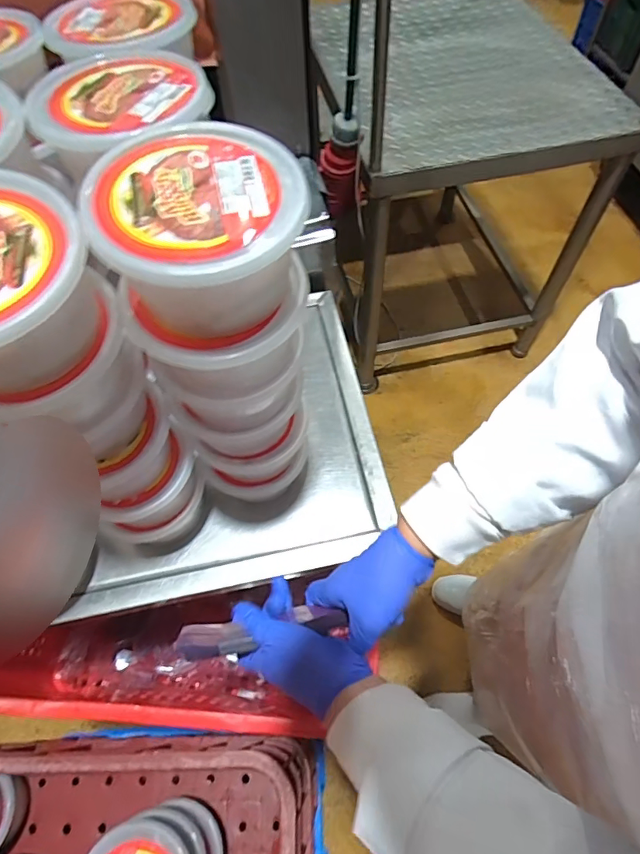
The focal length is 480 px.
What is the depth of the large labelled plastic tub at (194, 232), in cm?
28.3
